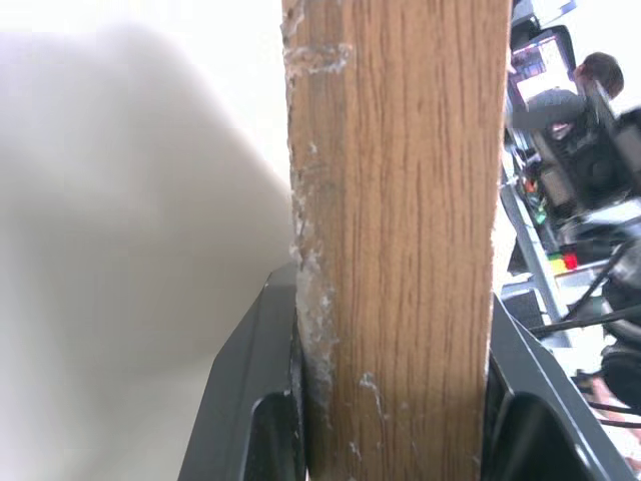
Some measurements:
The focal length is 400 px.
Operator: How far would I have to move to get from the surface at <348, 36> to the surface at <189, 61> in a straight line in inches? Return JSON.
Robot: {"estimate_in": 3.7}
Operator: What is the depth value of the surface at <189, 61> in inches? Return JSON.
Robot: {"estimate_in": 5.0}
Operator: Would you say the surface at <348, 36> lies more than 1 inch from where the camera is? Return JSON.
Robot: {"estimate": true}
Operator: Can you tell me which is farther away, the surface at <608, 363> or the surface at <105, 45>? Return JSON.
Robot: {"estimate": "surface at <608, 363>"}
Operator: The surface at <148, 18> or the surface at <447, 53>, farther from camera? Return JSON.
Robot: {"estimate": "surface at <148, 18>"}
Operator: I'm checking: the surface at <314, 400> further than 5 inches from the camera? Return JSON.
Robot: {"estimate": false}
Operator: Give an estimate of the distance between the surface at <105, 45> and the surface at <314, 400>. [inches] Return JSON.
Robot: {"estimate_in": 4.3}
